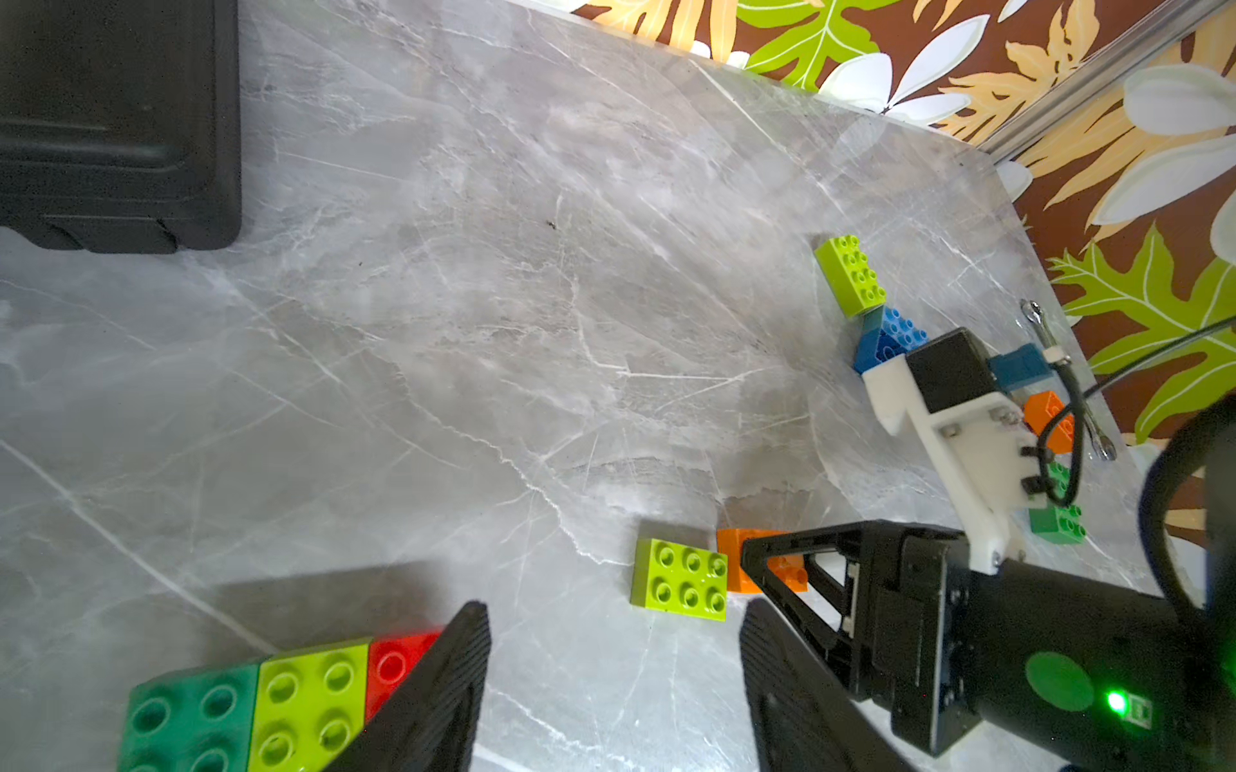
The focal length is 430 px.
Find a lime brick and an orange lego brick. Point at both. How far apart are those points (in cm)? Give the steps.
Lime brick: pixel (680, 574), depth ≈ 22.7 cm
Orange lego brick: pixel (740, 583), depth ≈ 23.8 cm
Offset across the image ≈ 3.6 cm
Depth offset = 23.8 − 22.7 = 1.1 cm
Total distance = √(offset across the image² + depth offset²) = √(3.6² + 1.1²) = 3.8 cm
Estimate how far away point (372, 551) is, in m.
0.20
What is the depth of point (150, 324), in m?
0.19
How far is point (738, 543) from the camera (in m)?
0.24
